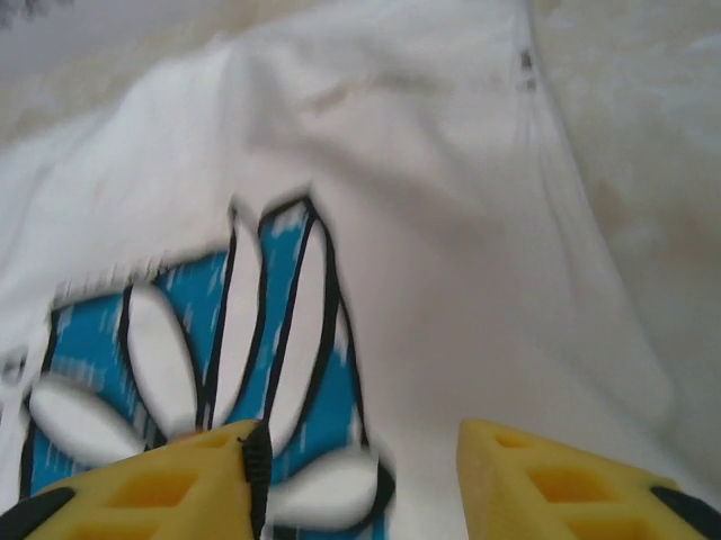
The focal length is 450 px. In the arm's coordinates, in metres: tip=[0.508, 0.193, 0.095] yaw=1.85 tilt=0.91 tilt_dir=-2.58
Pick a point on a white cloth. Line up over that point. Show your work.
White cloth: at (394, 118)
Going straight down, the gripper lands at: (435, 452)
Gap right in the picture ≈ -0.009 m
Gap up in the picture ≈ 0.155 m
Picture right, in the arm's axes = (cos(yaw), sin(yaw)) = (cos(1.85), sin(1.85)) = (-0.276, 0.961)
Picture up, in the arm's axes = (-sin(yaw), cos(yaw)) = (-0.961, -0.276)
Move = gap right · picture right + gap up · picture up = -0.009 · (-0.276, 0.961) + 0.155 · (-0.961, -0.276) = (-0.146, -0.051) m
New position = tip + move = (0.508, 0.193) + (-0.146, -0.051) = (0.362, 0.142) m
Length of the move = √((-0.146)² + (-0.051)²) = 0.155 m
Lined up before the move (within 0.02 m)? 0.155 ≥ 0.02, so no
